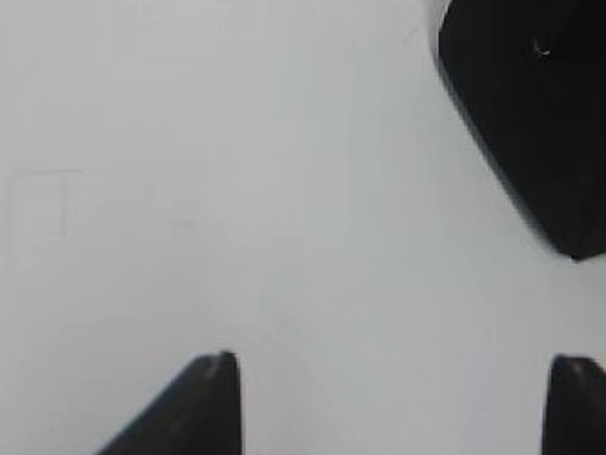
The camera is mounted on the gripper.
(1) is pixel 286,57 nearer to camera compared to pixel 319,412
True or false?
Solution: false
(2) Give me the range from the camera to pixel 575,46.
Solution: 38.0 centimeters from the camera.
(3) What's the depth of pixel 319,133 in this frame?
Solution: Roughly 46.7 centimeters from the viewpoint.
